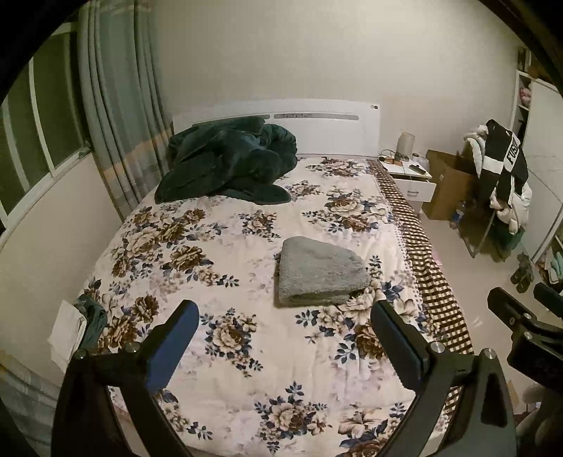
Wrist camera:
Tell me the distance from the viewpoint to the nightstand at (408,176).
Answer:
About 143.0 cm
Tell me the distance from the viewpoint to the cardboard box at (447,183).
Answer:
About 138.8 cm
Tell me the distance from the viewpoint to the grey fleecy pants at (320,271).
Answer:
About 67.9 cm
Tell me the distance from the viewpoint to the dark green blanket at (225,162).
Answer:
About 109.3 cm
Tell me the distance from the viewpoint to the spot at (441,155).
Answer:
About 156.0 cm
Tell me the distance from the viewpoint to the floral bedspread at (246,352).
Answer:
About 56.9 cm
